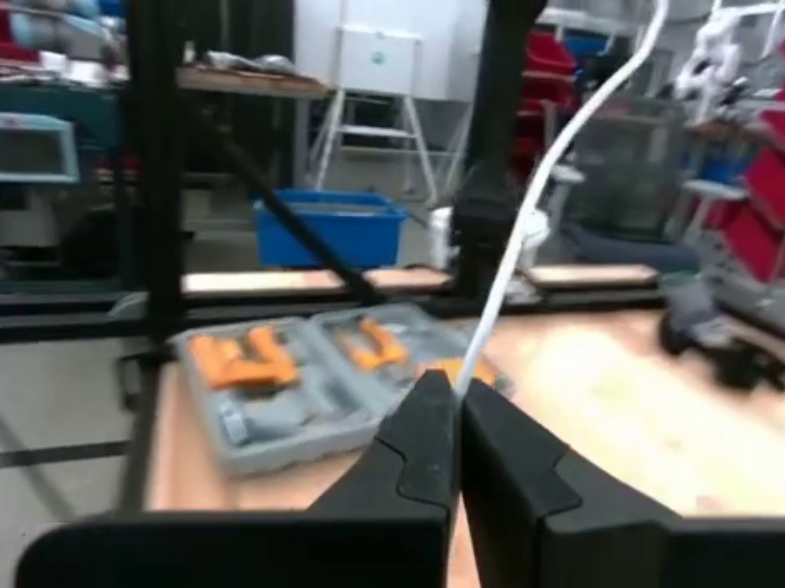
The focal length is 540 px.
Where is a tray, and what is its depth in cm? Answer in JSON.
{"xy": [327, 394], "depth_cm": 44.1}
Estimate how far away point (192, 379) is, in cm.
44.0
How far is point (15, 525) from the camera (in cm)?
122.1
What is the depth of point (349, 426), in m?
0.397
